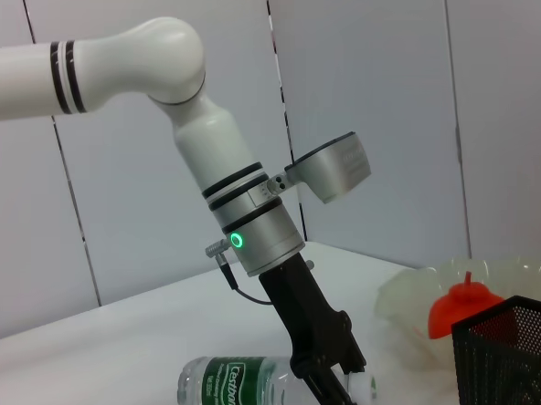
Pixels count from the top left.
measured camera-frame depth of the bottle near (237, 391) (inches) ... 18.5
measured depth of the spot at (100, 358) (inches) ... 28.1
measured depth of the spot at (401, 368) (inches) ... 22.2
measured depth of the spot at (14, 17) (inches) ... 32.7
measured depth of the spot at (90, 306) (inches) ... 36.8
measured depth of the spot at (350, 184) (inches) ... 16.8
